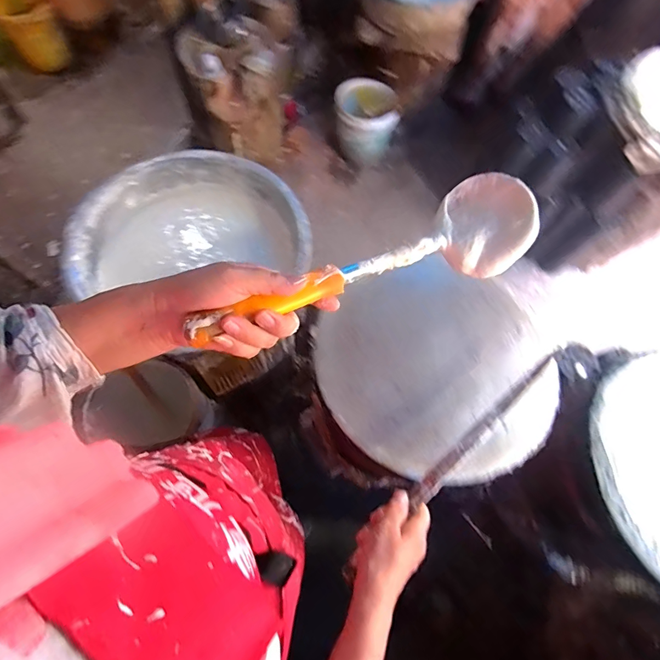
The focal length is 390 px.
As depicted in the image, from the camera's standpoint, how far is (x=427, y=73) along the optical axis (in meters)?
1.60

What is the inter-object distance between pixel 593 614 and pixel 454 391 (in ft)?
2.06

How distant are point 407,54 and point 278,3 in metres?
0.54

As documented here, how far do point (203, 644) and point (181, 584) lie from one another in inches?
1.47

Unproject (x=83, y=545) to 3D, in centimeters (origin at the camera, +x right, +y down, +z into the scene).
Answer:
(-13.0, 11.4, 20.3)

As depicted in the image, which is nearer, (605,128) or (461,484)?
(461,484)

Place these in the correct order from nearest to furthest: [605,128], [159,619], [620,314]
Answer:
[159,619]
[605,128]
[620,314]

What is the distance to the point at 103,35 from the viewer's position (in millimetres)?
1990

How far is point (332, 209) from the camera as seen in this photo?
184.8 cm

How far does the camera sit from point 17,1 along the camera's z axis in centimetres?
174.1

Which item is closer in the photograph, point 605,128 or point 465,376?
point 465,376

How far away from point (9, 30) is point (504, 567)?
114.35 inches

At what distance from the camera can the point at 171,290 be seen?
30.6 centimetres

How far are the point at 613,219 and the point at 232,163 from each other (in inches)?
51.79

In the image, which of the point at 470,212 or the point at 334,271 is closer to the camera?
the point at 334,271

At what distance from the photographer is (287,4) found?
4.993 ft

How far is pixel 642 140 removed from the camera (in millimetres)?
1087

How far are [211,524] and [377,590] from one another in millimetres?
186

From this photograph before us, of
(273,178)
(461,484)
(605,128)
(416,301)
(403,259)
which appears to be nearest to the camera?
(403,259)

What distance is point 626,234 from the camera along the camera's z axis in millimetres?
1436

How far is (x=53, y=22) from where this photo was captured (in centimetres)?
182.5

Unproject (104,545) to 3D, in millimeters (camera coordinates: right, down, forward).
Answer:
(-134, 128, 230)

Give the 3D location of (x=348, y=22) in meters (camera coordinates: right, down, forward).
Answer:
(0.090, -1.507, 1.891)
